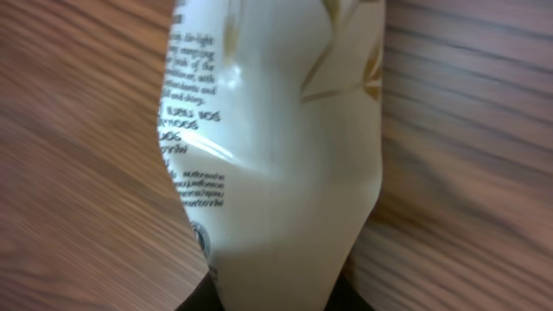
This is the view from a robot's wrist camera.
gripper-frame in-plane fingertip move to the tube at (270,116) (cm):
0.1 left and 4.7 up
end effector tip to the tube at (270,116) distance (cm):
4.8
